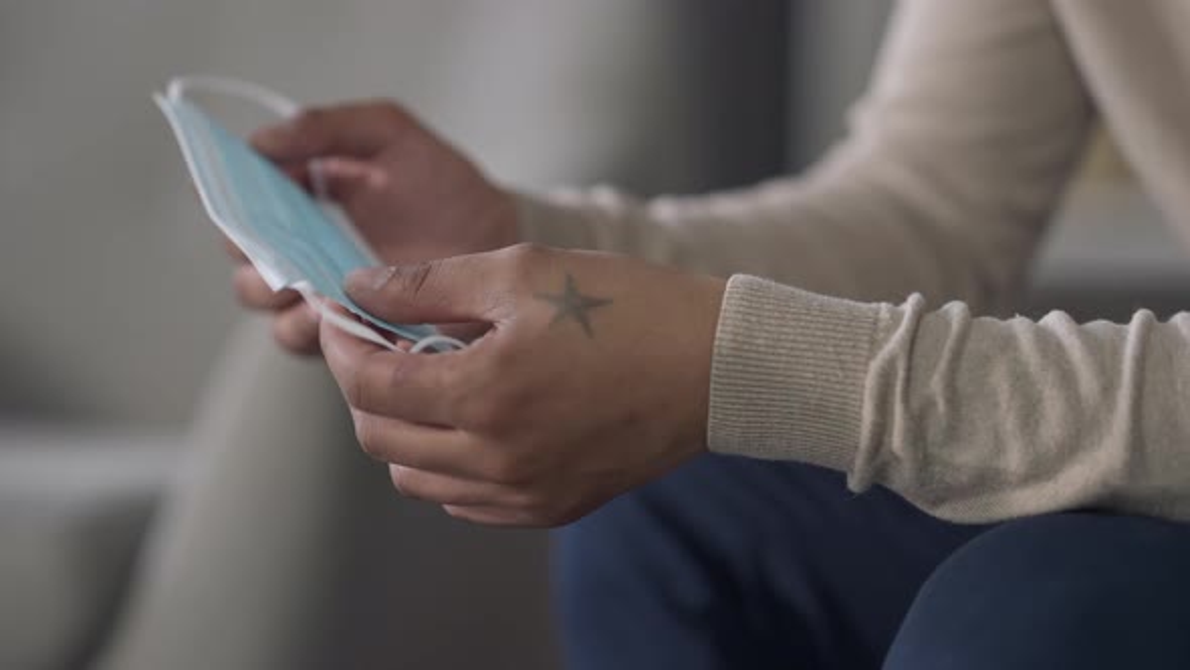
Question: How long is the blue surgical face mask at <275, 210> in actual size?
Answer: It comes to about 160 mm.

Question: Distance of the blue surgical face mask at <275, 210> from the lens?
Answer: About 1101 mm from the camera.

